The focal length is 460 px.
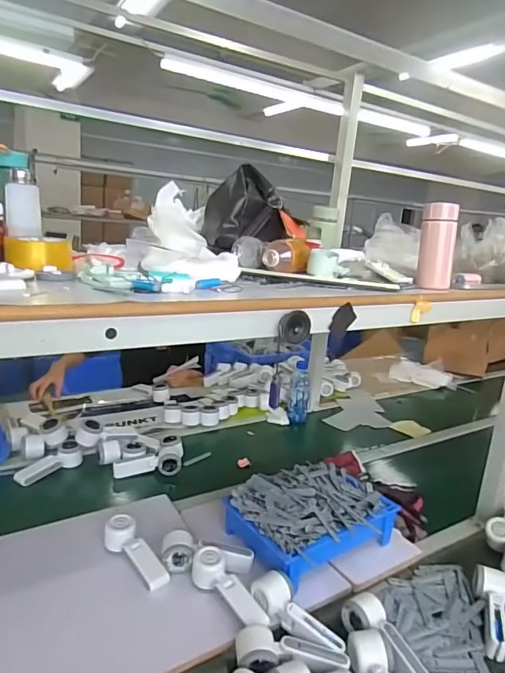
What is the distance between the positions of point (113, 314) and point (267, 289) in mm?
314

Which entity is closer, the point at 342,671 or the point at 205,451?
the point at 342,671

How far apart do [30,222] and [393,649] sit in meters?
0.890

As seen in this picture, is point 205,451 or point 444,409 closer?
point 205,451

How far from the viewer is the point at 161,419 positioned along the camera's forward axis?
4.612 ft

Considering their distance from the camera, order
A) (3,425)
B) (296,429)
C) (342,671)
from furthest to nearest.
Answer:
1. (296,429)
2. (3,425)
3. (342,671)

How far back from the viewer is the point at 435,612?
789 mm

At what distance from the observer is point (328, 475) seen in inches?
39.50

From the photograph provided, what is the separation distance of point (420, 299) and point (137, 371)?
47.51 inches

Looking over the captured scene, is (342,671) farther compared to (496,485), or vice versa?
(496,485)

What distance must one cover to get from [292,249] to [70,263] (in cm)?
39.5

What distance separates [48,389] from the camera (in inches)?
59.47

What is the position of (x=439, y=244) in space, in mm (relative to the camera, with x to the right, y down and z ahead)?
(353, -174, 869)

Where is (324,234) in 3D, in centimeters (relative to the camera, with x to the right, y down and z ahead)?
(20.3, -28.7, 130.0)

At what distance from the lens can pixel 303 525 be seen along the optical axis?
2.736 feet

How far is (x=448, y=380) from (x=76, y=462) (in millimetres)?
1448

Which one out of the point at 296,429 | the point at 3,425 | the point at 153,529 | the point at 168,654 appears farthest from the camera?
the point at 296,429

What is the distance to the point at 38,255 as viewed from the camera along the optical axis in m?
0.721

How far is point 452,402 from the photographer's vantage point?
2.005 m

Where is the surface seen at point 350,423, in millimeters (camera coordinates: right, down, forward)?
(320, 286, 1505)

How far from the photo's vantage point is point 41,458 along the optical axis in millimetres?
1148

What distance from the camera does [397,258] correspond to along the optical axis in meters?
1.084

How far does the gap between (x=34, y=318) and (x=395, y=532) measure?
2.728 feet
